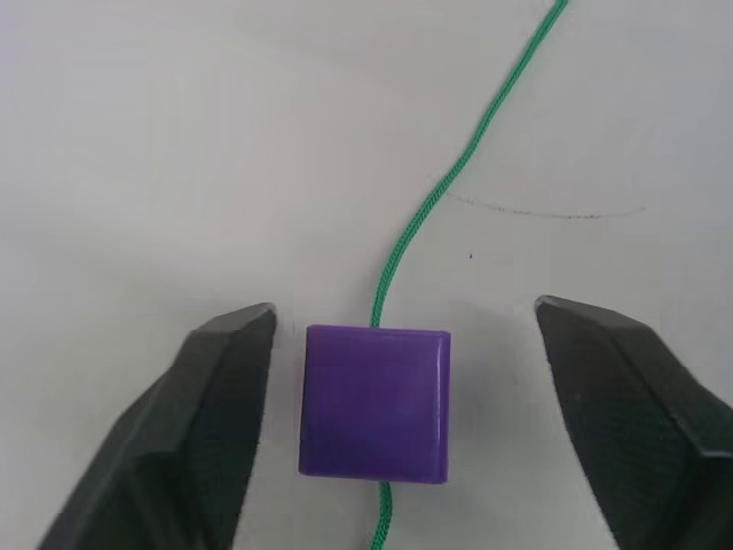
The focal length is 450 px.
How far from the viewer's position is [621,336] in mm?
72

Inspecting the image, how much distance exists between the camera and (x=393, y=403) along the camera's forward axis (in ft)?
0.290

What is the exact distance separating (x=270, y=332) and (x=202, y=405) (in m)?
0.028

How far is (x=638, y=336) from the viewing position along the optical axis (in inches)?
2.85

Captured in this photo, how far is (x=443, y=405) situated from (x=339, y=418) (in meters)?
0.021

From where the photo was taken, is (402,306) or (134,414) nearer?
(134,414)

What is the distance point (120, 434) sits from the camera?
61 mm

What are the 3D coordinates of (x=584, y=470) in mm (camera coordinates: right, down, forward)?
(40, 36, 81)

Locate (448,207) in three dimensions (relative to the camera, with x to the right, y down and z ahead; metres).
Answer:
(0.024, -0.019, 0.130)

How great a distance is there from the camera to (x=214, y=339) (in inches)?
2.90

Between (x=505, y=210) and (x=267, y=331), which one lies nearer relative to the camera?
(x=267, y=331)

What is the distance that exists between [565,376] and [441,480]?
0.032m

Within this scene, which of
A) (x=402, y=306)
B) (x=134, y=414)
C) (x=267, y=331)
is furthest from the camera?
(x=402, y=306)

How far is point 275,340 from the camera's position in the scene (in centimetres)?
11.9

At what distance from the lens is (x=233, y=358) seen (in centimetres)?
7.4

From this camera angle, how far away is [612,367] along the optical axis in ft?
0.235

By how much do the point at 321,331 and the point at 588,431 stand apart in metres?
0.053

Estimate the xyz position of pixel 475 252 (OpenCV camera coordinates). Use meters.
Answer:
(0.031, -0.006, 0.126)

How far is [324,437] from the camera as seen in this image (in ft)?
0.287

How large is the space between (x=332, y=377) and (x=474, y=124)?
3.55 inches

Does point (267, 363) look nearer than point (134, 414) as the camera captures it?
No

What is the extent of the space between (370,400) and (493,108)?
0.096 metres

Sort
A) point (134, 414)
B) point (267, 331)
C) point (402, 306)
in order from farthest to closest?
point (402, 306) > point (267, 331) > point (134, 414)
